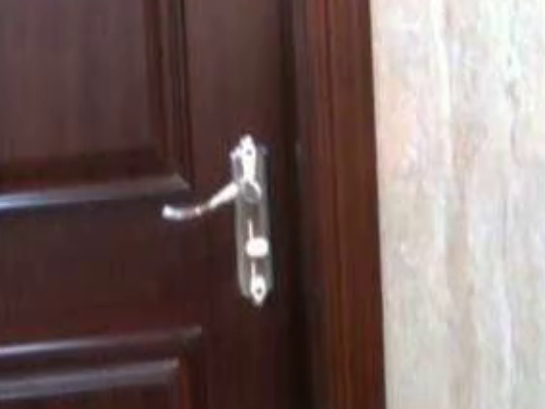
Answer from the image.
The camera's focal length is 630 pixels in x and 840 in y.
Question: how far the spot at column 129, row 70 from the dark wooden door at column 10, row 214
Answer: 19.3 centimetres

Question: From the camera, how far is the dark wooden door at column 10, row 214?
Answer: 72.6 centimetres

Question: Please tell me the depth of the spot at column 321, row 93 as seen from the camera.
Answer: 65.6 centimetres

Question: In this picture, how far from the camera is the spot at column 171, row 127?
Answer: 74.8 centimetres

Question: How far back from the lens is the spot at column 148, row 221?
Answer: 74.4 centimetres

